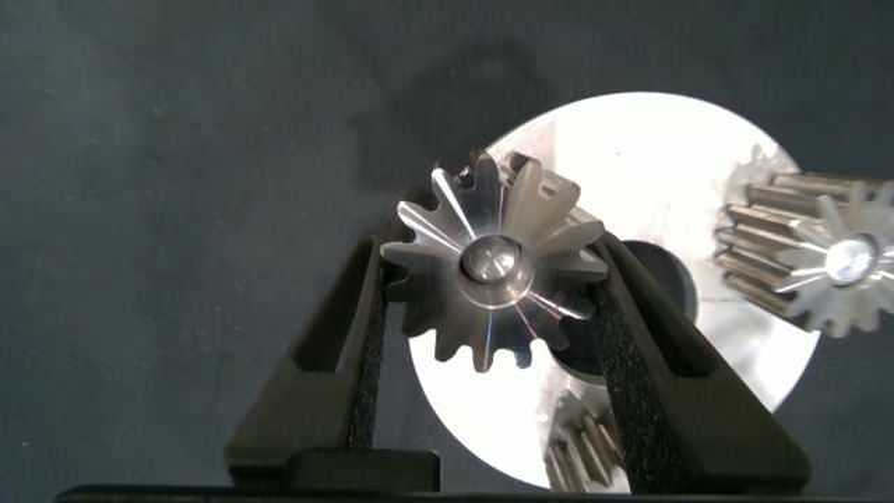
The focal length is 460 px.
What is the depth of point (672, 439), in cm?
7.0
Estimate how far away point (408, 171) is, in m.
0.14
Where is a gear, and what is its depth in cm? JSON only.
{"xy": [500, 266], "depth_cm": 10.6}
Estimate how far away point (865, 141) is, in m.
0.15
